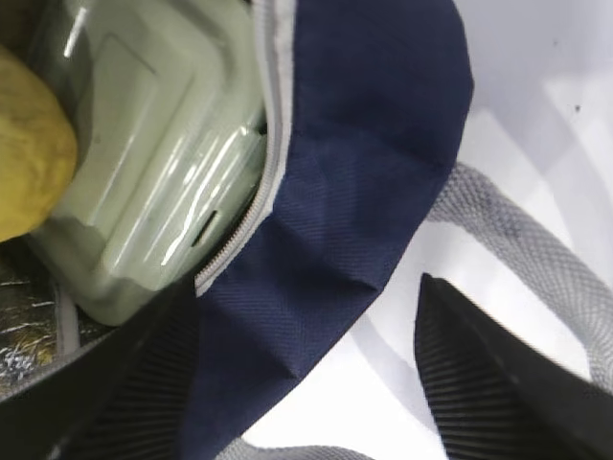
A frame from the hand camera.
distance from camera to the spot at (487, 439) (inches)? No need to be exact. 3
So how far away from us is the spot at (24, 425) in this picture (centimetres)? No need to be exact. 6
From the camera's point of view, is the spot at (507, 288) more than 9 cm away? yes
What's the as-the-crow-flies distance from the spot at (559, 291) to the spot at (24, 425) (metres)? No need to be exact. 0.18
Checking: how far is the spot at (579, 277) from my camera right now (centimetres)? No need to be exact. 18
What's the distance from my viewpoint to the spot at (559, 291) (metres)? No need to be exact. 0.18
